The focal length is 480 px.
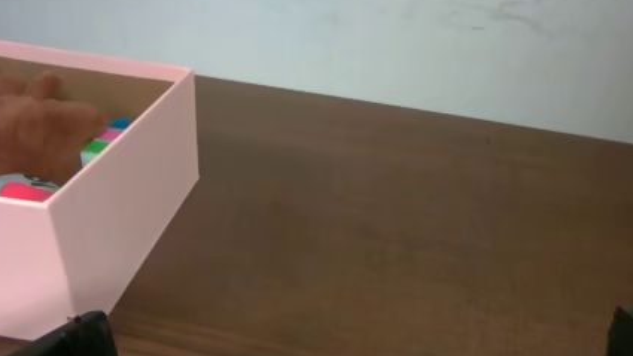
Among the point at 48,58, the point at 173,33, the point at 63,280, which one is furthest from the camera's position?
the point at 173,33

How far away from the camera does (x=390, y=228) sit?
40.5 centimetres

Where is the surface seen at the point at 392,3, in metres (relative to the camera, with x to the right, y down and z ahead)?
(0.090, -0.205, 0.555)

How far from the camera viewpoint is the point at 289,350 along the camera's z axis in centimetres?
29.7

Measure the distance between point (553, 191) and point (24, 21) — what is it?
679 mm

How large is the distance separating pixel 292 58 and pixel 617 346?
1.849 feet

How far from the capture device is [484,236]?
0.41m

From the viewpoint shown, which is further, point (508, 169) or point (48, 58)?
point (508, 169)

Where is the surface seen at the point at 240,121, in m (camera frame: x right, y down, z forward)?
(-0.084, -0.064, 0.545)

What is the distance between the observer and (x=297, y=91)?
0.63 m

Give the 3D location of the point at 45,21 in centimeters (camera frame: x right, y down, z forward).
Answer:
(-35.0, -20.3, 63.9)

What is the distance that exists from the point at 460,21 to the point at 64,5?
49.5 centimetres

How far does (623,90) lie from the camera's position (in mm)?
553

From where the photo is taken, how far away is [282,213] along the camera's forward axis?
1.348 feet

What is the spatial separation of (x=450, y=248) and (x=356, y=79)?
0.967 ft

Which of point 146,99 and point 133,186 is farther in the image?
point 146,99

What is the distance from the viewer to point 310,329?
311 millimetres

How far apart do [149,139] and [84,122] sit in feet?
0.23

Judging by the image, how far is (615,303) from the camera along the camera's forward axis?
1.146ft

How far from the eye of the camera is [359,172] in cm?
47.7

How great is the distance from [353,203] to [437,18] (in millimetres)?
266

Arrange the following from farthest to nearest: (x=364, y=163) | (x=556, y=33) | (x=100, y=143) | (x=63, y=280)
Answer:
1. (x=556, y=33)
2. (x=364, y=163)
3. (x=100, y=143)
4. (x=63, y=280)
